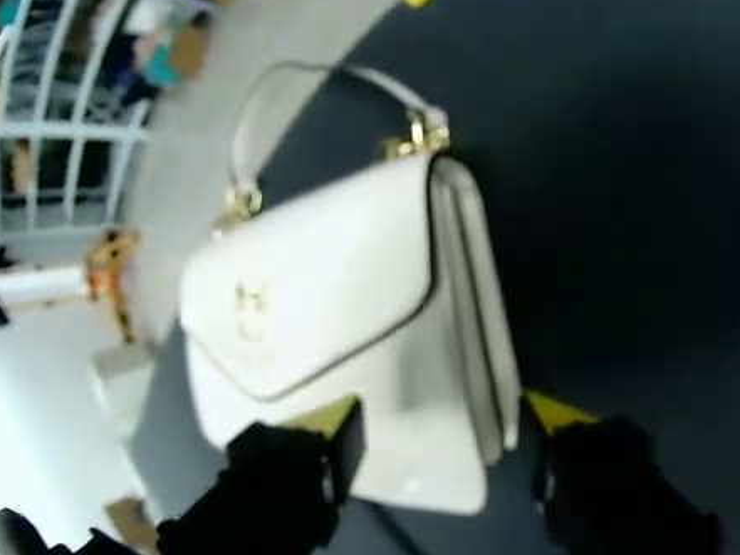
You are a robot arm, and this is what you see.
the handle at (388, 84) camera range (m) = 0.171
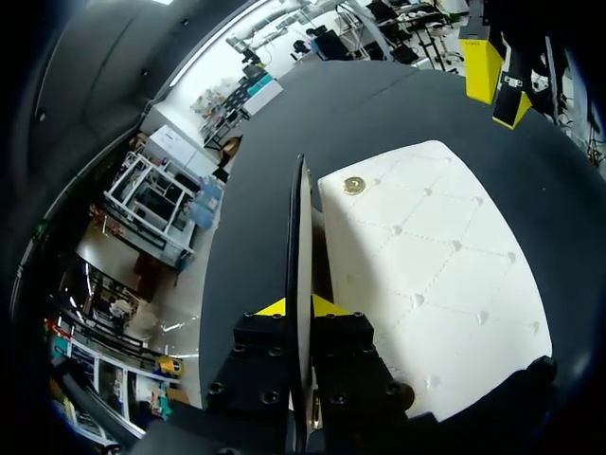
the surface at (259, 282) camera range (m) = 0.290
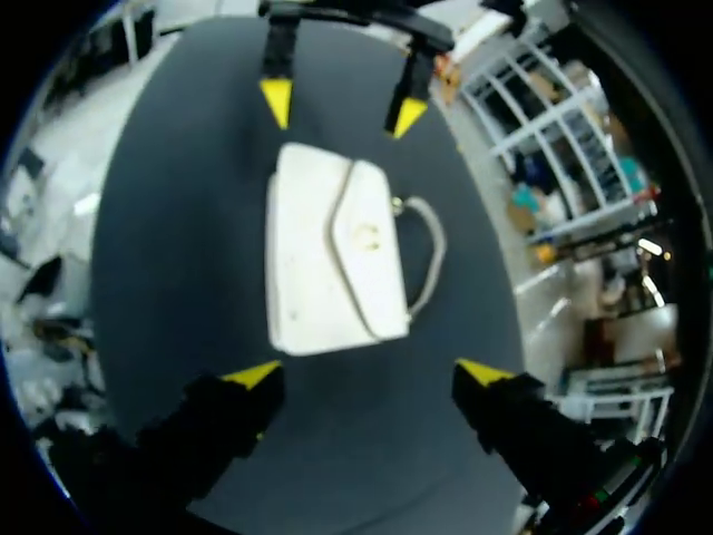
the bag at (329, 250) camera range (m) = 0.208
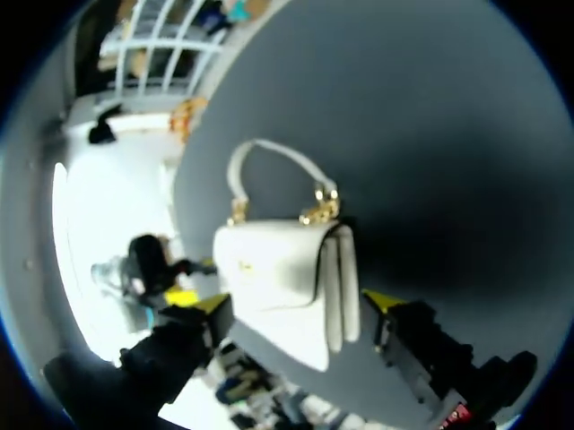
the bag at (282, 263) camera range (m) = 0.150
